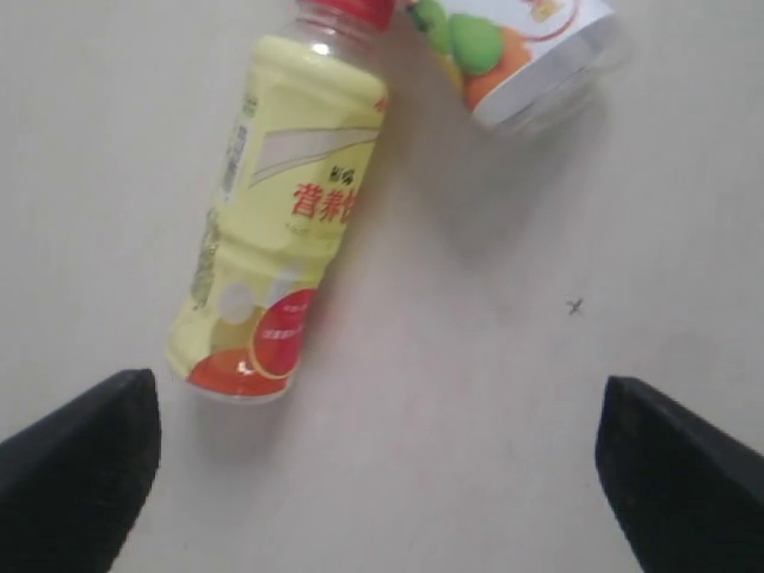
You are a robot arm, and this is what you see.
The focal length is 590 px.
The yellow bottle @ (281, 228) lies roughly 143 mm from the fingertips.
